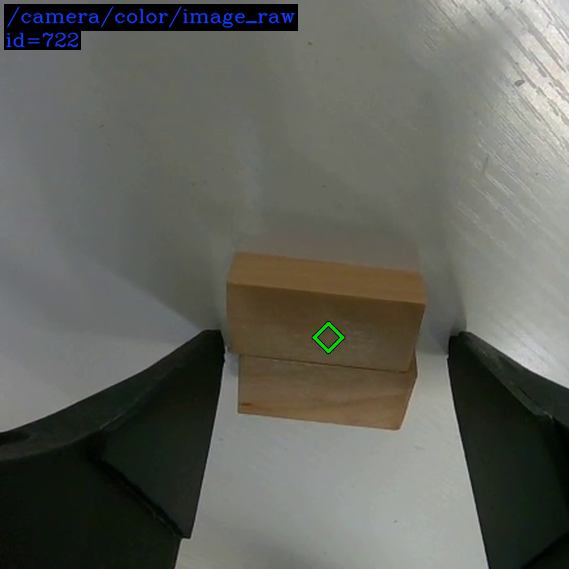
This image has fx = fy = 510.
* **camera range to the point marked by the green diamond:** 13 centimeters.
